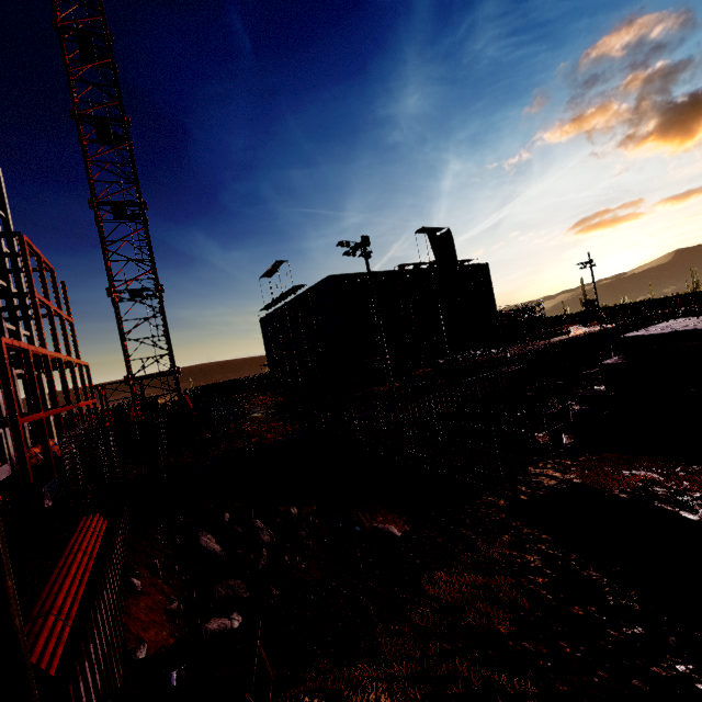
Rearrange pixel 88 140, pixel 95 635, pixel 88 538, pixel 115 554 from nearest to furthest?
pixel 95 635 < pixel 88 538 < pixel 115 554 < pixel 88 140

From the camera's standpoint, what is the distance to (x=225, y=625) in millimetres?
10633

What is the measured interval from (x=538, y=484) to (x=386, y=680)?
6134 mm

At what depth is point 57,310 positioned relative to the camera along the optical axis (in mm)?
28641

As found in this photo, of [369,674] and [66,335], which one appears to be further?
[66,335]

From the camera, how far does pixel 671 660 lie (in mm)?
4066

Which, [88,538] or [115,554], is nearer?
[88,538]

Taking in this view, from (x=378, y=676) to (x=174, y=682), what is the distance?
2.53m

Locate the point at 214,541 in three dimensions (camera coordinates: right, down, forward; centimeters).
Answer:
(-544, 758, 1398)

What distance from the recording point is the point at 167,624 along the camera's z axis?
1080 centimetres

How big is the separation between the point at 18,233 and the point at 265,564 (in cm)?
2675

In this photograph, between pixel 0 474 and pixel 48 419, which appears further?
pixel 48 419

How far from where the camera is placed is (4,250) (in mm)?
32156

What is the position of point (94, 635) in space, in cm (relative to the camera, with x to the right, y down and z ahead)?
(-519, 577, 711)

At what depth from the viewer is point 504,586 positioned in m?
5.68

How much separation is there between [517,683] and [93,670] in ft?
25.0

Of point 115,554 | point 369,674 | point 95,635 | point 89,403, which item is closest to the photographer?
point 369,674

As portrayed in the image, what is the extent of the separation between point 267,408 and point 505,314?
141 feet

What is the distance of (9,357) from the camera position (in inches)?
894

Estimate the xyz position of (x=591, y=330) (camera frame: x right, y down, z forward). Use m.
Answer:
(33.59, -2.83, 48.97)

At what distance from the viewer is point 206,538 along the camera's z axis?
1398cm

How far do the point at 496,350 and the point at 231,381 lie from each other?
41500mm

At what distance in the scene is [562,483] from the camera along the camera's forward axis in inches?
340
